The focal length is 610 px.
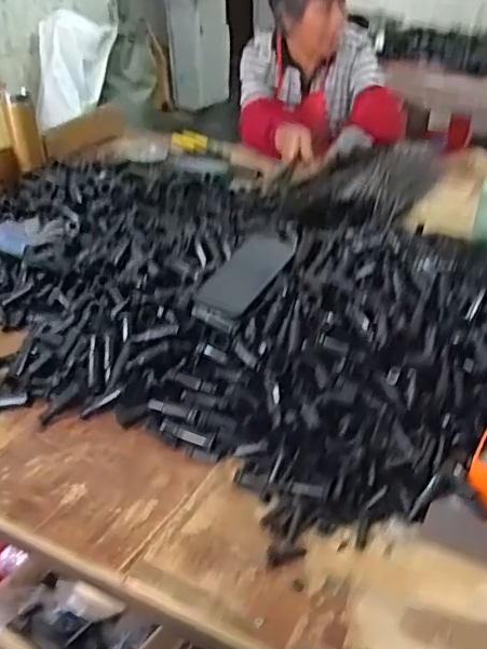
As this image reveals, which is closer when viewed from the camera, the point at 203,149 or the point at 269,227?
the point at 269,227

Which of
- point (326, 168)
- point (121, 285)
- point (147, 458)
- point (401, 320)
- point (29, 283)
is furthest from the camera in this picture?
point (326, 168)

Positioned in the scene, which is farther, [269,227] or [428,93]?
[428,93]

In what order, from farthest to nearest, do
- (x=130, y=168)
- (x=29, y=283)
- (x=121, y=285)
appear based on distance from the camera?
(x=130, y=168) → (x=29, y=283) → (x=121, y=285)

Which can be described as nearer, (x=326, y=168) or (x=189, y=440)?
(x=189, y=440)

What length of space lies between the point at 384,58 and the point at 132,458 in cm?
207.9

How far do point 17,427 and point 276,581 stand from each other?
37.4cm

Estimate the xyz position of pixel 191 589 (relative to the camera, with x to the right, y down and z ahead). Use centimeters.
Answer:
(-4.7, 24.1, 53.5)

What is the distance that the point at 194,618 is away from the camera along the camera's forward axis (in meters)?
0.510

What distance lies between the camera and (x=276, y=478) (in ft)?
2.071

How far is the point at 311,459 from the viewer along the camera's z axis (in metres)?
0.630

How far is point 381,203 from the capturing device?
107.0 centimetres

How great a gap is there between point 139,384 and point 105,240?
353 mm

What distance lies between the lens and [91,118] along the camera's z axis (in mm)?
1555

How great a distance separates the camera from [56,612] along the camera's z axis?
1.077 meters

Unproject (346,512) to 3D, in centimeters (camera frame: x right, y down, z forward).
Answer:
(10.1, 18.5, 58.6)

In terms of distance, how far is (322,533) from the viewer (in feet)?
1.893

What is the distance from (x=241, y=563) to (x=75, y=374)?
0.339 meters

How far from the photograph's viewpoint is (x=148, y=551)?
0.573 meters

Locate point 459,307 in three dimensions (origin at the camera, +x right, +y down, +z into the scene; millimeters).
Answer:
(269, -20, 773)

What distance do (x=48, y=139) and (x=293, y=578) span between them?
1.233 meters

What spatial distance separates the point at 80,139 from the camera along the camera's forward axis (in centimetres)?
154.0

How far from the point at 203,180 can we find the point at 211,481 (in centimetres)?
77.2
